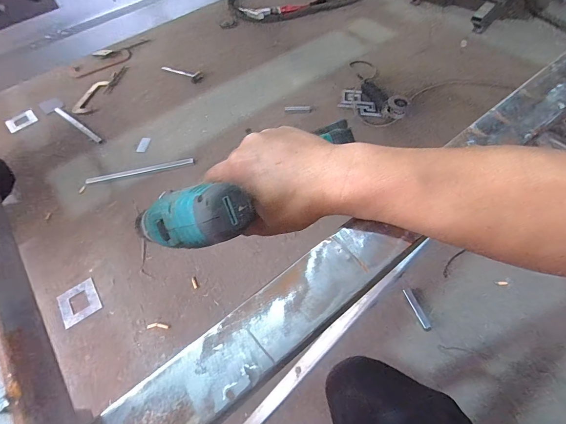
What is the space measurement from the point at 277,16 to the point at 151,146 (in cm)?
122.8

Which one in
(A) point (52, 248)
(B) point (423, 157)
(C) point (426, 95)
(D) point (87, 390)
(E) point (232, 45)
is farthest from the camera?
(E) point (232, 45)

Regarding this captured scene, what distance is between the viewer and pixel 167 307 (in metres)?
0.986

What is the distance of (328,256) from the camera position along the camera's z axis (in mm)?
246

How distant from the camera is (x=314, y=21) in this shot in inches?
78.99

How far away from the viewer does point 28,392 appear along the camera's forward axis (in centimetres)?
15.3

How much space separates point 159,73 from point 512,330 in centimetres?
185.0

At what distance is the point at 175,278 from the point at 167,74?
1.162 metres

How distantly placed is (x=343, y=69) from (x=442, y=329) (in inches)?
51.64

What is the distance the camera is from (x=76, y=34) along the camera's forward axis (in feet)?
0.972

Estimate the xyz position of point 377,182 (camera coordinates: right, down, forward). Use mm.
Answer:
(68, -22, 229)

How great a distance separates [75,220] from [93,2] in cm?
110.3

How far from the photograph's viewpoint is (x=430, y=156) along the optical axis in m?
0.230

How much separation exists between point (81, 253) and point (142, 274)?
0.251 metres

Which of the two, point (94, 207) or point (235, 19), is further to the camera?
point (235, 19)

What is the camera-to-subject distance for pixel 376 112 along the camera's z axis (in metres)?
1.362

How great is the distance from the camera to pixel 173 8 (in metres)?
0.329

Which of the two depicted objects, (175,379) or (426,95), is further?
(426,95)

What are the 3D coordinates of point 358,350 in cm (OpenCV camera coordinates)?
(21.3, 38.9, 89.6)

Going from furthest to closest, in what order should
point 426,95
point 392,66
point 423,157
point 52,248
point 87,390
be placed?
point 392,66
point 426,95
point 52,248
point 87,390
point 423,157

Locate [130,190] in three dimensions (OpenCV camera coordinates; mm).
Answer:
(-577, -84, 1217)

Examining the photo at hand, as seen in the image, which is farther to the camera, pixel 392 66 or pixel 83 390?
pixel 392 66

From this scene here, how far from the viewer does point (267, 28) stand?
201.0cm
